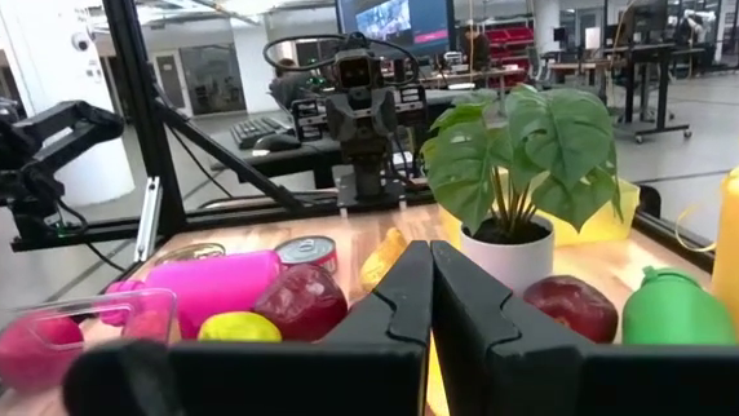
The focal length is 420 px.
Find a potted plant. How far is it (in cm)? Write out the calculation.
Position in the image: (525, 163)
Endpoints: (454, 214), (611, 134)
Span in the image = √((611 - 454)² + (214 - 134)²) = 176 px
Actual span ≈ 13.7 cm
Distance = focal length × actual span / span in the image = 420 × 13.7 / 176 = 32.7 cm
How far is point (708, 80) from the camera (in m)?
5.955
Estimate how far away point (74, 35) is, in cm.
364.2
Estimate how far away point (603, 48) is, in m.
4.799
